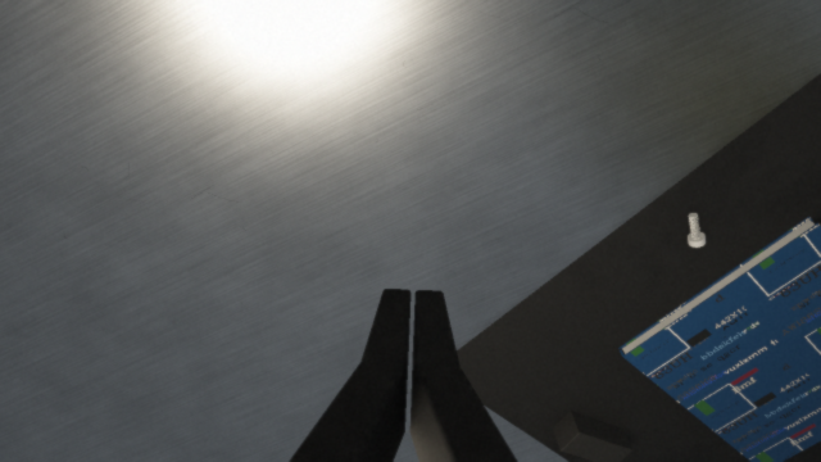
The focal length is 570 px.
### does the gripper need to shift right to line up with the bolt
yes

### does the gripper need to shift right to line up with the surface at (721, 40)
yes

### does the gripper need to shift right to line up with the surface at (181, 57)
no

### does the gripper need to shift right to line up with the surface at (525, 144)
yes

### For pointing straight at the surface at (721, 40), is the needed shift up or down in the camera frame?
In my own camera frame, to point at the surface at (721, 40) I have to go up.

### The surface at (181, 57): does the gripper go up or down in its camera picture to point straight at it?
Aiming the end effector at the surface at (181, 57) requires, in the camera image, a move up.

